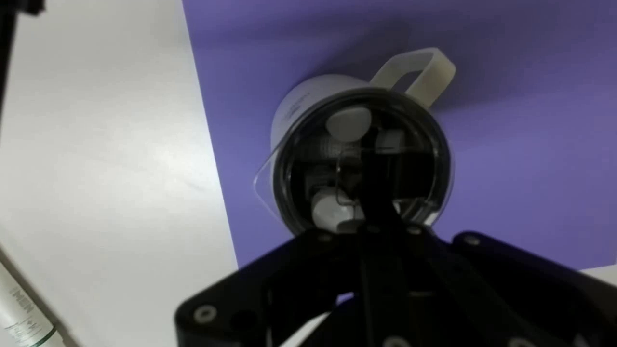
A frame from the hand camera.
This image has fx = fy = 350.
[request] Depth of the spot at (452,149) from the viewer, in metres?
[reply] 0.267
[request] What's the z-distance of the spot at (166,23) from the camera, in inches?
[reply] 8.8
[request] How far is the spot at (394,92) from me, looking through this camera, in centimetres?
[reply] 15.2
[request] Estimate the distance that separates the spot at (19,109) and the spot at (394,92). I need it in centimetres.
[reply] 24.3
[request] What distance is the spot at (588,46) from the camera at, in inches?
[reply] 9.8
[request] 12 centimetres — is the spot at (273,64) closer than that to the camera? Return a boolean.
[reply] false
